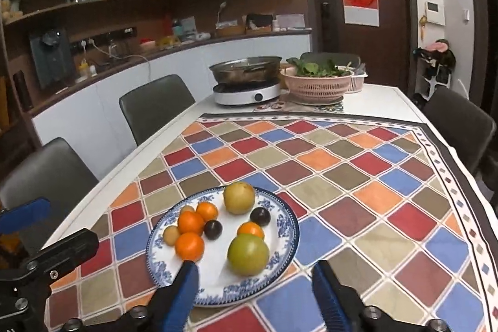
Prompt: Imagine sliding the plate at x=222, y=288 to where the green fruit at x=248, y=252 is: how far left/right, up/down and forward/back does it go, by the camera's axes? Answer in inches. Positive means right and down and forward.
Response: (+1.2, -1.8, -0.2)

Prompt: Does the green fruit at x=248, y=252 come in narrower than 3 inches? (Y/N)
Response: Y

